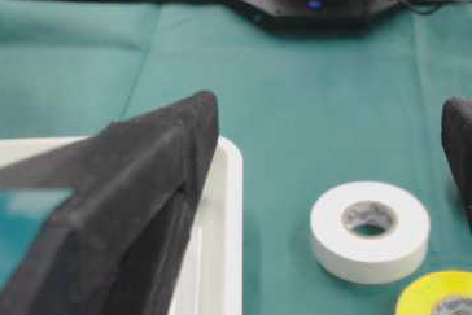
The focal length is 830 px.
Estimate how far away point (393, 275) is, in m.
0.504
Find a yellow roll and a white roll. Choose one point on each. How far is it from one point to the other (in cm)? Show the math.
Yellow roll: at (440, 298), depth: about 47.2 cm
White roll: at (368, 227), depth: about 55.7 cm
Gap across the image: about 4.4 cm
Depth gap = 55.7 - 47.2 = 8.5 cm
Total distance = sqrt(gap across the image^2 + depth gap^2) = sqrt(4.4^2 + 8.5^2) = 9.6 cm
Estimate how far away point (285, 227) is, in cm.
55.2
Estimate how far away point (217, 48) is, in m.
0.759
